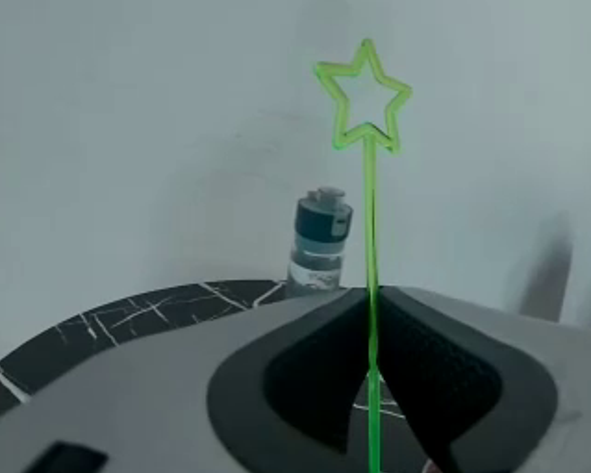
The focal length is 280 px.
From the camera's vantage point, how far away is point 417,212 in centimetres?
72.1

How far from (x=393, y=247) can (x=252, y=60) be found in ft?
1.94

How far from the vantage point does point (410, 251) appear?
0.77m

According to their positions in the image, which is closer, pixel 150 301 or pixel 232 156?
pixel 150 301

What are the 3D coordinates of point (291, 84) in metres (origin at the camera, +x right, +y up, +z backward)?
(-0.021, 0.323, -0.555)

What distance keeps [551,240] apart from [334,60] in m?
1.09

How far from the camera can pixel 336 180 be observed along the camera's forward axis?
657mm

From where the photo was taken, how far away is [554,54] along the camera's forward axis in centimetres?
54.7

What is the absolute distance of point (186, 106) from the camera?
1.803ft

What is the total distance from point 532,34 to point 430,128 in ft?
1.75

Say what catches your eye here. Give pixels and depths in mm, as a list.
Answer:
- thin green star-topped plastic stick (367, 93): 559 mm

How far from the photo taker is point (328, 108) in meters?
0.58

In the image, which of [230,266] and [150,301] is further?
[230,266]

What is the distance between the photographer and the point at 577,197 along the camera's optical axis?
2.613 ft

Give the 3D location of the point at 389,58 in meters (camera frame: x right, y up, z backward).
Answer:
(0.212, 0.418, -0.545)

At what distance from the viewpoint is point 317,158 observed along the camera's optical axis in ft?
2.07

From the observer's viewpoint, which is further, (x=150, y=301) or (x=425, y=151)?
(x=425, y=151)

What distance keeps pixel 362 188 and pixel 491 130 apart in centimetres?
44.6
